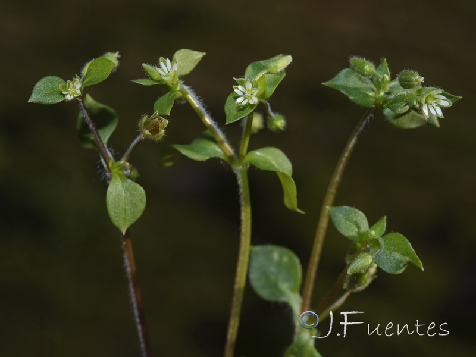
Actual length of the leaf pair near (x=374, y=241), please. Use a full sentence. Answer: Measured along its longest side, the leaf pair near (x=374, y=241) is about 0.7 in.
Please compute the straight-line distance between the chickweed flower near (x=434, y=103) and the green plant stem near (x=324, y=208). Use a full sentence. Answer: Going straight from the chickweed flower near (x=434, y=103) to the green plant stem near (x=324, y=208) covers 1.1 in.
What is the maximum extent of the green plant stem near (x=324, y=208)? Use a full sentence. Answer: The overall length of the green plant stem near (x=324, y=208) works out to 1.5 in.
